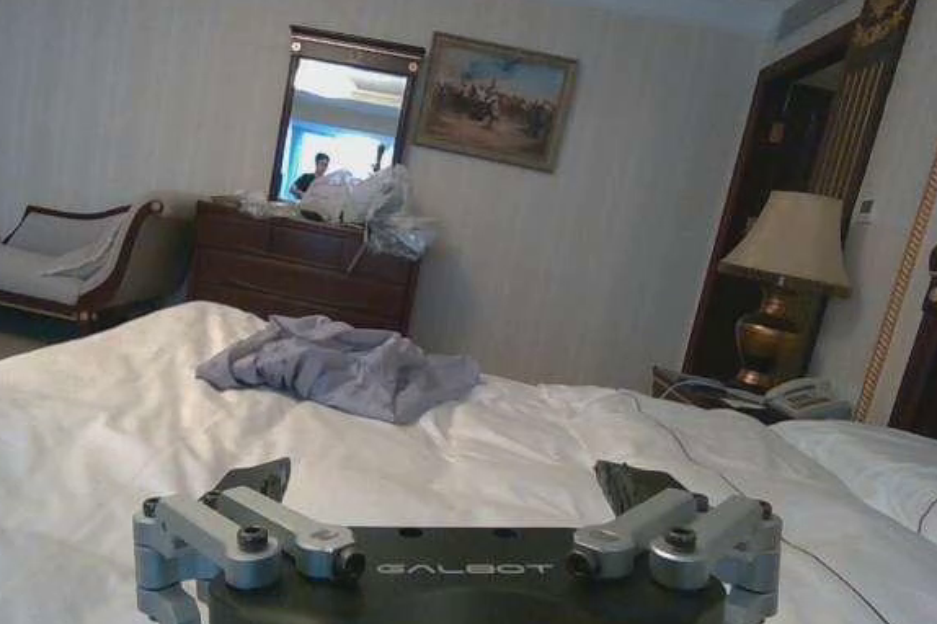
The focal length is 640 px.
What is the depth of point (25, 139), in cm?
373.2
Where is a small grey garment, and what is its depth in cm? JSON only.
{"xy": [371, 373], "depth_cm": 124.1}
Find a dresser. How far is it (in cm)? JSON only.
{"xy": [265, 267], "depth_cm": 322.5}
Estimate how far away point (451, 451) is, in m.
1.075
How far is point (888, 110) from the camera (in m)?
2.262
